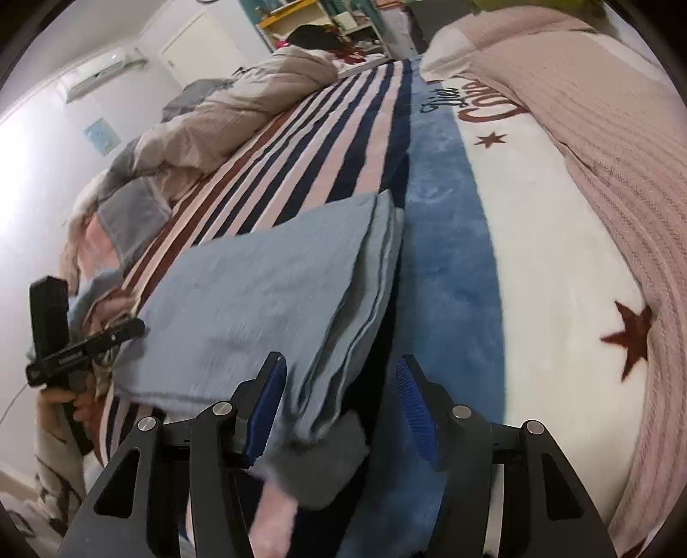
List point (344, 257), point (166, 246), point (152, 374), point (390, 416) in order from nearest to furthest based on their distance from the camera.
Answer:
point (390, 416), point (344, 257), point (152, 374), point (166, 246)

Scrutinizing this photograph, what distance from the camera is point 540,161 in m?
0.170

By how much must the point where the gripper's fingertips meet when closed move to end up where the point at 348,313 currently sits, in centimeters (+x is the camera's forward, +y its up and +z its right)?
(0.6, 2.5, 0.5)

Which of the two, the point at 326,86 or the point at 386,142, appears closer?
the point at 386,142

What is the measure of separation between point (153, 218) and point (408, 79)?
2.553 ft

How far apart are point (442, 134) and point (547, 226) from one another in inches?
7.77

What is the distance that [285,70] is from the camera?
71.0 cm

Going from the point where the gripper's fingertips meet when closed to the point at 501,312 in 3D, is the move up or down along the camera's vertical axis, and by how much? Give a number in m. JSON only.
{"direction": "up", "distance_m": 0.025}

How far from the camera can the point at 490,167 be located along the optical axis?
199mm

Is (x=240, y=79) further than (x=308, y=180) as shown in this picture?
Yes

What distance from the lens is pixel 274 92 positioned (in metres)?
0.718

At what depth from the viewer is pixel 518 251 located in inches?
5.67

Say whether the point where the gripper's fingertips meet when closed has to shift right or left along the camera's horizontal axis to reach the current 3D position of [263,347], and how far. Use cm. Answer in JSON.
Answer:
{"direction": "left", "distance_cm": 4.4}

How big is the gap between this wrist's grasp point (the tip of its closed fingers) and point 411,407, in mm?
47

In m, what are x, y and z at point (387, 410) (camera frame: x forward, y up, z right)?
(0.132, -0.064, 0.028)

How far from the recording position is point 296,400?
110 mm

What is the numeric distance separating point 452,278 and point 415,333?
0.044 meters

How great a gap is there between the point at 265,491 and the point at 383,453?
7.9cm

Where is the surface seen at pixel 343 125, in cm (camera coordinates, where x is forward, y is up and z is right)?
(43.5, 31.9, 1.2)

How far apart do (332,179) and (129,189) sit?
67.3 centimetres

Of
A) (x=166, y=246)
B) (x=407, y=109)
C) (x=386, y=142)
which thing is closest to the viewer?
(x=386, y=142)

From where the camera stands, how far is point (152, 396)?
17.8 cm

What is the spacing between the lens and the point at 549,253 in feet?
0.427

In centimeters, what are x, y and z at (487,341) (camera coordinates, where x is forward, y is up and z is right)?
(12.6, -2.7, 8.2)

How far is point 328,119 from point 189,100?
597 mm

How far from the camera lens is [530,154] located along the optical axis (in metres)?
0.180

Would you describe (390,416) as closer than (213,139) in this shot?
Yes
